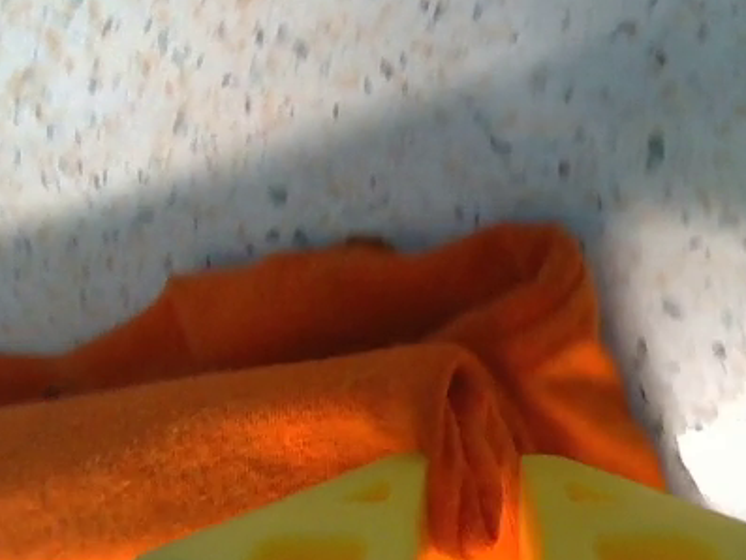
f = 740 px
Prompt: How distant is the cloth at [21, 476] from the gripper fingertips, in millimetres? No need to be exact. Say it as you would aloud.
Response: Ninety-one millimetres.

